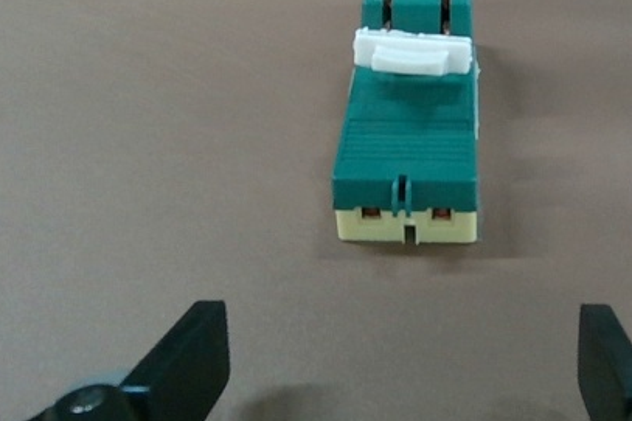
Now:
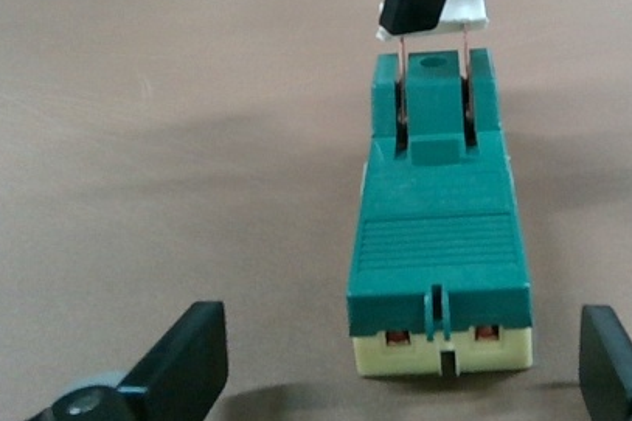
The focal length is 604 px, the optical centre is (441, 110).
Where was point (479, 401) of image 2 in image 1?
[431, 264]
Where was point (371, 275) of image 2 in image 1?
[352, 164]
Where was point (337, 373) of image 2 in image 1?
[323, 237]
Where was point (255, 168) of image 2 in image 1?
[258, 63]
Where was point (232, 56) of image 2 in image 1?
out of view
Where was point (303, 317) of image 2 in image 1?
[297, 193]
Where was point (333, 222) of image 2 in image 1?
[325, 116]
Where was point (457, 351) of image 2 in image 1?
[417, 226]
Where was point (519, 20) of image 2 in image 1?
out of view
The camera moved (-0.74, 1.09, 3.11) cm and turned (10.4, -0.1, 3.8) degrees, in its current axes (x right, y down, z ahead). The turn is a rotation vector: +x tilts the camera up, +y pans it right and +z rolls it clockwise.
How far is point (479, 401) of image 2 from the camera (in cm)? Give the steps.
Match in image 1: (431, 264)
Lens distortion: small
With the camera's turn undone = (431, 264) rotated by (-10.4, 0.1, -3.8) degrees = (446, 388)
Parallax in x = 446 − 479 = -33 px
Pixels from centre = 446 − 441 = 5 px
Depth = (focal length × move right − pixels from centre × move ahead) / parallax = (604 × (-0.74) − 5 × 3.11) / (-33) = (-446.96 − 15.55) / (-33) = -462.51 / (-33) = 14.0 cm
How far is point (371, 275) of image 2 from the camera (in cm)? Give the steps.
Match in image 1: (352, 164)
Lens distortion: small
With the camera's turn undone = (352, 164) rotated by (-10.4, 0.1, -3.8) degrees = (358, 284)
Parallax in x = 358 − 371 = -13 px
Pixels from centre = 358 − 441 = -83 px
Depth = (focal length × move right − pixels from centre × move ahead) / parallax = (604 × (-0.74) − (-83) × 3.11) / (-13) = (-446.96 − (-258.13)) / (-13) = -188.83 / (-13) = 14.5 cm
